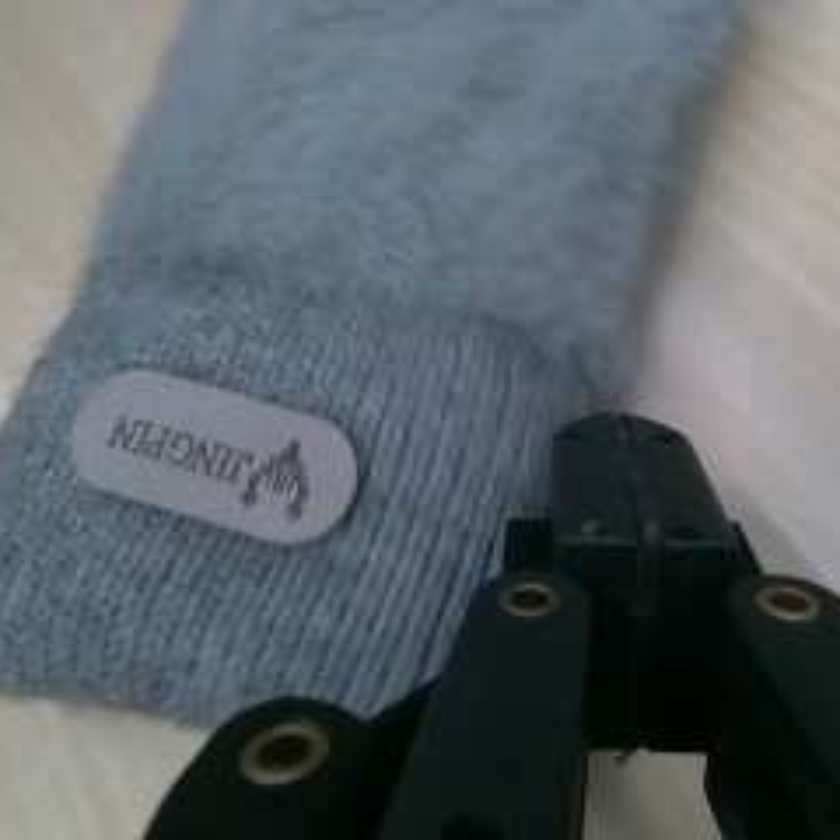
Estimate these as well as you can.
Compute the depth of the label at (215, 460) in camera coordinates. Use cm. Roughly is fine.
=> Approximately 10 cm.
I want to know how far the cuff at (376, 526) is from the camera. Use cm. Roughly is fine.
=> Approximately 9 cm.
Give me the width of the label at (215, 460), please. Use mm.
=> Approximately 17 mm.
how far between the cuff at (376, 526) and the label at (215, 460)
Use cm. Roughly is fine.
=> Approximately 2 cm.
